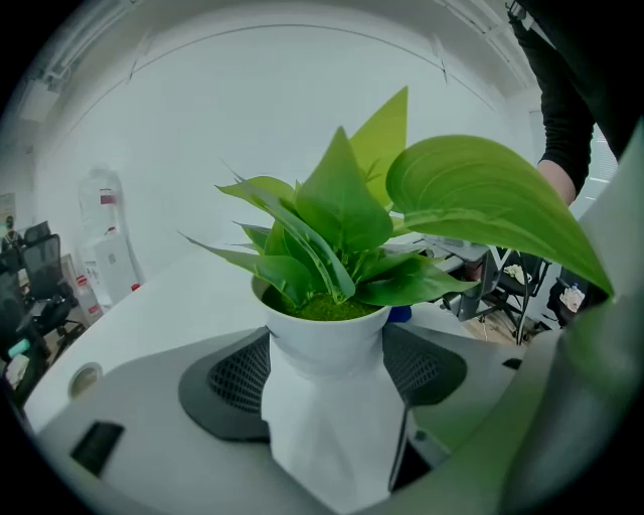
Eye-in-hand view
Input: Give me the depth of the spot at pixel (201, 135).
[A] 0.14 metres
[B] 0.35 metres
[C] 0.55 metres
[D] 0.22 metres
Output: [C]
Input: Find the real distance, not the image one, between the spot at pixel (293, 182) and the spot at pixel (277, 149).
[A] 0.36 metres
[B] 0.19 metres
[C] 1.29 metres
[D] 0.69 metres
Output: [B]
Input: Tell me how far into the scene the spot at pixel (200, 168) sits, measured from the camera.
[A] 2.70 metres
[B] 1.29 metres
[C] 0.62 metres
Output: [C]
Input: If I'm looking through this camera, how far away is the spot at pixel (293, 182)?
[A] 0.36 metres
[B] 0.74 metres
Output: [B]
